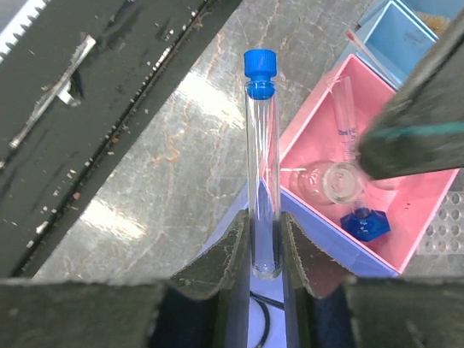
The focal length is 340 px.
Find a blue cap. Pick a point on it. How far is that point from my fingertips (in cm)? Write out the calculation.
Where the fingertips would meet: at (266, 223), depth ≈ 14.9 cm
Blue cap: at (260, 61), depth ≈ 12.2 cm
Forward = object depth - fingertip depth = 12.2 - 14.9 = -2.7 cm
Right of the fingertips ≈ -0.2 cm
Down from the fingertips ≈ -6.3 cm
Distance = √(forward² + right² + down²) = √((-2.7)² + (-0.2)² + (-6.3)²) = 6.9 cm
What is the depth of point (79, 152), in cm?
32.5
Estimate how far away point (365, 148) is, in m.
0.089
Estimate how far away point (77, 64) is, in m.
0.323
